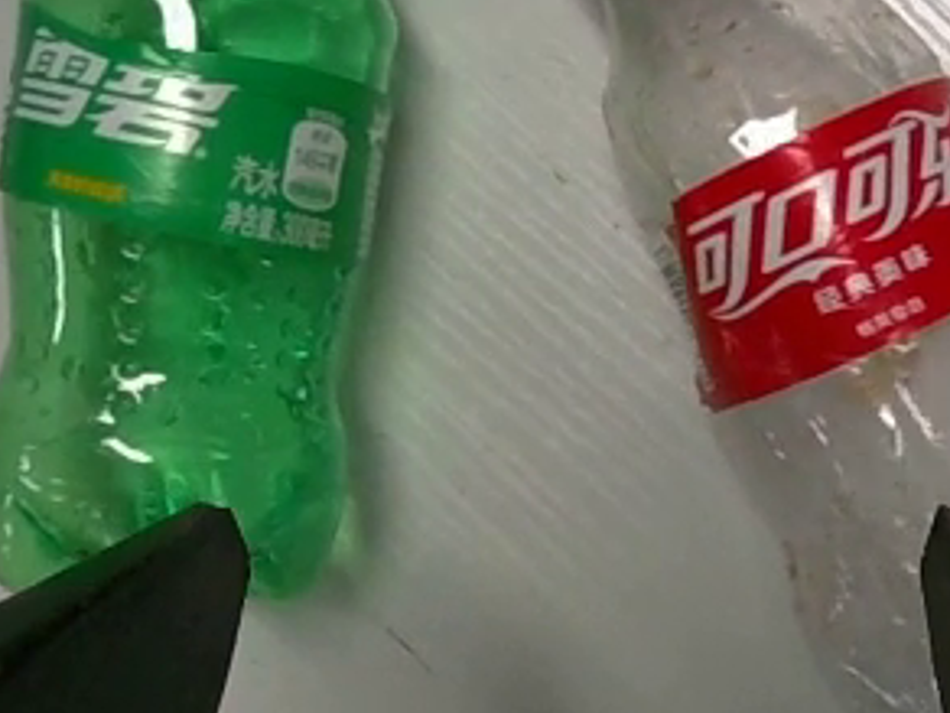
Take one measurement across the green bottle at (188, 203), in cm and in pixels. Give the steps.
Real span ≈ 5.9 cm
Edges: (1, 183), (373, 223)
Apparent span = √((373 − 1)² + (223 − 183)²) = 374 px
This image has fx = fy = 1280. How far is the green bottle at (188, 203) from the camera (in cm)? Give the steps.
Depth = focal length × real span ÷ apparent span = 1280 × 5.9 ÷ 374 = 20.2 cm
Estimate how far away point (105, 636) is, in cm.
11.2
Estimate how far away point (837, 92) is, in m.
0.177
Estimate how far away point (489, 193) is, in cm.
24.3
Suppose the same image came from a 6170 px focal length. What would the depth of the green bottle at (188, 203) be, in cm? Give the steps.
Depth = focal length × real span ÷ apparent span = 6170 × 5.9 ÷ 374 = 97.3 cm
